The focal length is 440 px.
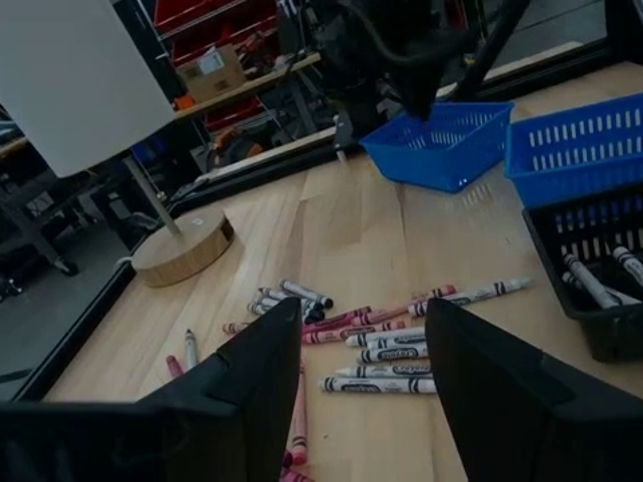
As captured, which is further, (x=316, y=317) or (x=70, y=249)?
(x=70, y=249)

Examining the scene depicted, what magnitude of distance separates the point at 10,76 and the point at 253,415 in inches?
20.62

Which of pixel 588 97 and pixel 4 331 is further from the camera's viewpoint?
pixel 4 331

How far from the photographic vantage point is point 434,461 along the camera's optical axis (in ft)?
0.769

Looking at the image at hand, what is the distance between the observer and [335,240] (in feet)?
1.575

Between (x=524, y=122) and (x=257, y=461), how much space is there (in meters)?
0.423

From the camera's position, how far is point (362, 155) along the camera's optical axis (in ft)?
2.186

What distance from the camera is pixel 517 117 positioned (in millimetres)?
562

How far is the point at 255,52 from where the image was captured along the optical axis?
275.5cm

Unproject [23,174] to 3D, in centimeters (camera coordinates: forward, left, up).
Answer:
(314.6, 215.2, 47.9)

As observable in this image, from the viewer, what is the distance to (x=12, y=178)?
123.04 inches

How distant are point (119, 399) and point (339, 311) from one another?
21.4 centimetres

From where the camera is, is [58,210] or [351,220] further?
[58,210]

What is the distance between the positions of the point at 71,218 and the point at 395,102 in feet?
12.213

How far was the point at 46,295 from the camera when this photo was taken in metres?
3.022

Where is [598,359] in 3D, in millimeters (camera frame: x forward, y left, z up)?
(241, -157, -67)

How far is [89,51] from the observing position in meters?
0.454
